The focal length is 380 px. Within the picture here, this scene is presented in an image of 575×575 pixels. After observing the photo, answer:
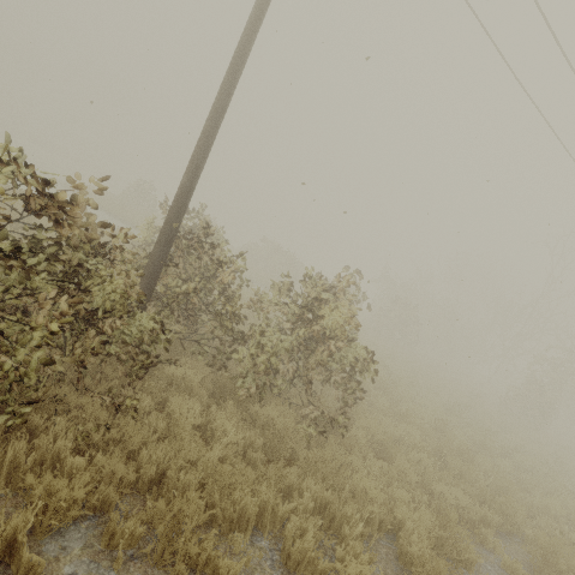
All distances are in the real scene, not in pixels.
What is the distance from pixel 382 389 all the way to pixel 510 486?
4.74 meters

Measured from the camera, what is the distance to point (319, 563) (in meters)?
3.82

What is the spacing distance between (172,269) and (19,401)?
3195 mm

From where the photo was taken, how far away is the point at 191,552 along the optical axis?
304 centimetres

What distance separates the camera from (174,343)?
24.3 ft

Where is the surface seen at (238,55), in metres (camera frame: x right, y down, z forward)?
(-0.84, -3.94, 6.76)

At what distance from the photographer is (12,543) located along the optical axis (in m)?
2.70

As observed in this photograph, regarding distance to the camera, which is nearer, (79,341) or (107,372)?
(79,341)

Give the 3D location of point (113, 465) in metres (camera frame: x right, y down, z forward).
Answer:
(-1.70, 1.75, 3.70)

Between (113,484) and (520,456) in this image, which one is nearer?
(113,484)

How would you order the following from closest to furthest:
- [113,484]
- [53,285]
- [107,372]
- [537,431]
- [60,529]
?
[60,529], [113,484], [53,285], [107,372], [537,431]

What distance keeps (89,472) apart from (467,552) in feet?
17.2

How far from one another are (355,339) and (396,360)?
14.0m

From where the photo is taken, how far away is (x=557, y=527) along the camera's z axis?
25.8ft

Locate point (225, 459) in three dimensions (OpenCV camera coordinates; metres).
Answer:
(-0.83, 2.29, 5.02)

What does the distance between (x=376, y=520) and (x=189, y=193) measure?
5.81m

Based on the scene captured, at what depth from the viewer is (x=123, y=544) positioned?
10.2ft

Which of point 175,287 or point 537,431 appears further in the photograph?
point 537,431

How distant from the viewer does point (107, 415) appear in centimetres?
443

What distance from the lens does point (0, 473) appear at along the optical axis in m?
3.37

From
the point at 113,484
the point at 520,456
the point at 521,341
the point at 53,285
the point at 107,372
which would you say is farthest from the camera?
the point at 521,341
